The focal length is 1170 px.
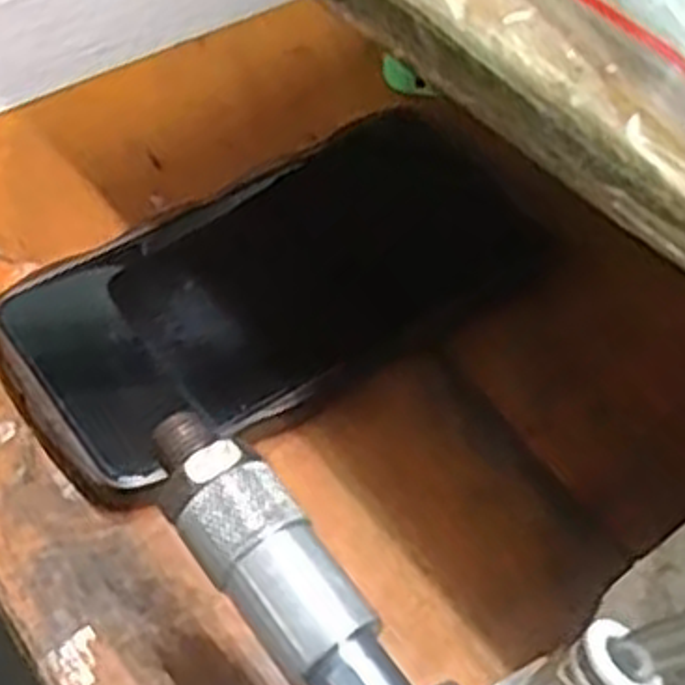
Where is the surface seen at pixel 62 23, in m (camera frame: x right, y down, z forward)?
(-0.106, -0.121, 0.435)

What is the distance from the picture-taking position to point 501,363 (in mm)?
351

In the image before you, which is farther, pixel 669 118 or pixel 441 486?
pixel 441 486

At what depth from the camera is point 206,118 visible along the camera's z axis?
404 mm

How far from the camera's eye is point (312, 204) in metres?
0.360

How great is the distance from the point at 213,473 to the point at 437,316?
0.427 feet

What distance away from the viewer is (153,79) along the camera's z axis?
0.418 metres

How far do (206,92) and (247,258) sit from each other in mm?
96

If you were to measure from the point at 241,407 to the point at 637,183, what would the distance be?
0.142m

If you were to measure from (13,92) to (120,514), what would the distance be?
6.92 inches

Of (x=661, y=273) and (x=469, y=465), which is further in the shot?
(x=661, y=273)

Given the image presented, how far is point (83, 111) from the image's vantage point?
0.406 m

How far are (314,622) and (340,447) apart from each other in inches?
4.17

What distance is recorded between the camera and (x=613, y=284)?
1.243 ft

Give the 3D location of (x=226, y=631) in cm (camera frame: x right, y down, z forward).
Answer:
(-2.9, 7.3, 29.7)

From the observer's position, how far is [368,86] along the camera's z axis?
16.57 inches

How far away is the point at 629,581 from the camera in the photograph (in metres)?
0.285

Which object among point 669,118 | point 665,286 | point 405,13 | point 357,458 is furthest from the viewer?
point 665,286

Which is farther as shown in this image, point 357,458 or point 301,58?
point 301,58

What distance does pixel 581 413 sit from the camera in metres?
0.350

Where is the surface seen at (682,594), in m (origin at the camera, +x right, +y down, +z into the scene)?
(0.077, 0.058, 0.277)

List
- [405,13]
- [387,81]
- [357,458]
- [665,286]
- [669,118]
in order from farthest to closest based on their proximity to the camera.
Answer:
[387,81] → [665,286] → [357,458] → [405,13] → [669,118]
